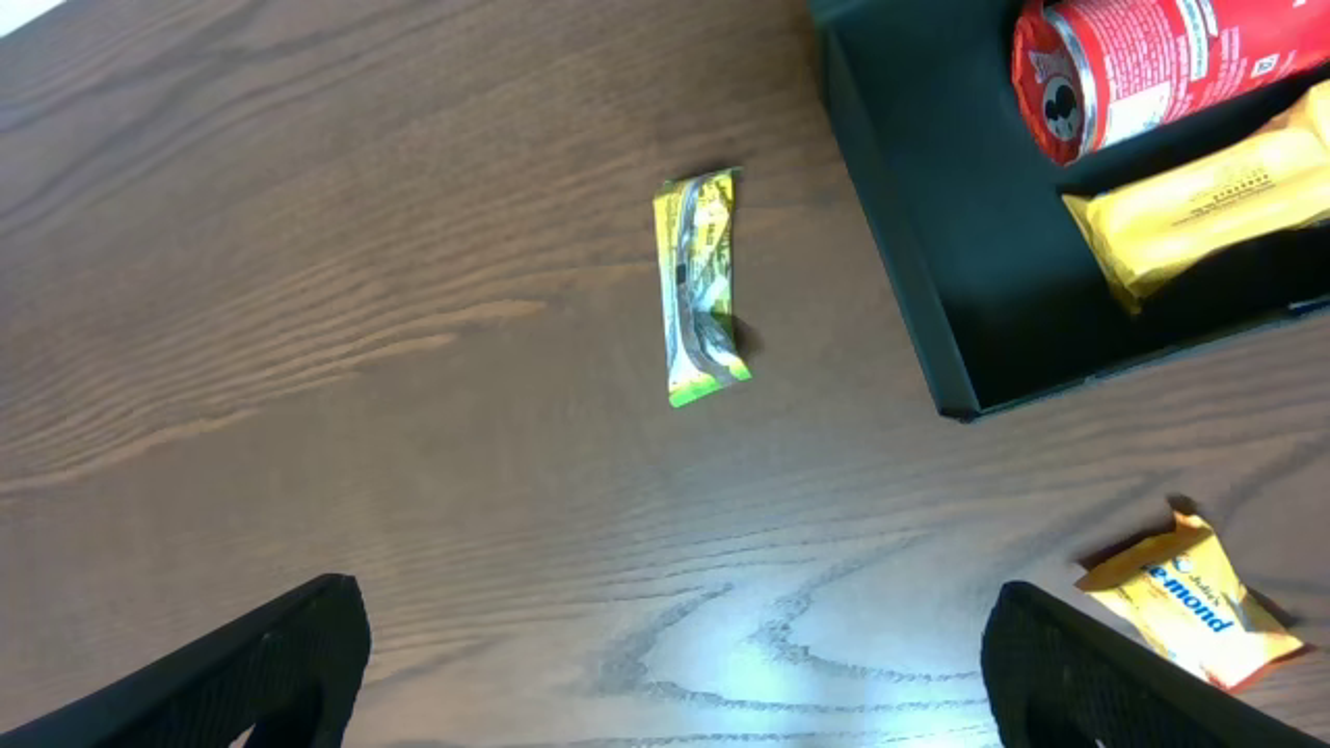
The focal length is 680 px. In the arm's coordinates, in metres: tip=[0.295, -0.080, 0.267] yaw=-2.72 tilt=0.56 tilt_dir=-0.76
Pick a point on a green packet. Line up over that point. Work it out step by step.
Green packet: pixel (695, 200)
Spot straight below the gripper: (786, 464)
Gap right in the picture ≈ -0.044 m
Gap up in the picture ≈ 0.137 m
Picture right, in the arm's axes = (cos(yaw), sin(yaw)) = (cos(-2.72), sin(-2.72)) = (-0.912, -0.409)
Picture up, in the arm's axes = (-sin(yaw), cos(yaw)) = (0.409, -0.912)
Move = gap right · picture right + gap up · picture up = -0.044 · (-0.912, -0.409) + 0.137 · (0.409, -0.912) = (0.096, -0.107) m
Goal = tip + move = (0.295, -0.080) + (0.096, -0.107) = (0.391, -0.187) m
Distance to move = √(0.096² + (-0.107)²) = 0.144 m
Already lined up (within 0.02 m)? 0.144 ≥ 0.02, so no
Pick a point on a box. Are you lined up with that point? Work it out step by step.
Box: pixel (1023, 331)
Spot straight below the gripper: (786, 464)
Gap right in the picture ≈ 0.117 m
Gap up in the picture ≈ 0.069 m
Picture right, in the arm's axes = (cos(yaw), sin(yaw)) = (cos(-2.72), sin(-2.72)) = (-0.912, -0.409)
Picture up, in the arm's axes = (-sin(yaw), cos(yaw)) = (0.409, -0.912)
Move = gap right · picture right + gap up · picture up = 0.117 · (-0.912, -0.409) + 0.069 · (0.409, -0.912) = (-0.078, -0.111) m
Goal = tip + move = (0.295, -0.080) + (-0.078, -0.111) = (0.217, -0.191) m
Distance to move = √((-0.078)² + (-0.111)²) = 0.136 m
Lined up (within 0.02 m)? 0.136 ≥ 0.02, so no
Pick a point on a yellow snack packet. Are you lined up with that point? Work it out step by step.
Yellow snack packet: pixel (1171, 584)
Spot straight below the gripper: (786, 464)
Gap right in the picture ≈ 0.170 m
Gap up in the picture ≈ -0.047 m
Picture right, in the arm's axes = (cos(yaw), sin(yaw)) = (cos(-2.72), sin(-2.72)) = (-0.912, -0.409)
Picture up, in the arm's axes = (-sin(yaw), cos(yaw)) = (0.409, -0.912)
Move = gap right · picture right + gap up · picture up = 0.170 · (-0.912, -0.409) + (-0.047) · (0.409, -0.912) = (-0.174, -0.027) m
Goal = tip + move = (0.295, -0.080) + (-0.174, -0.027) = (0.121, -0.107) m
Distance to move = √((-0.174)² + (-0.027)²) = 0.176 m
Lined up (within 0.02 m)? 0.176 ≥ 0.02, so no
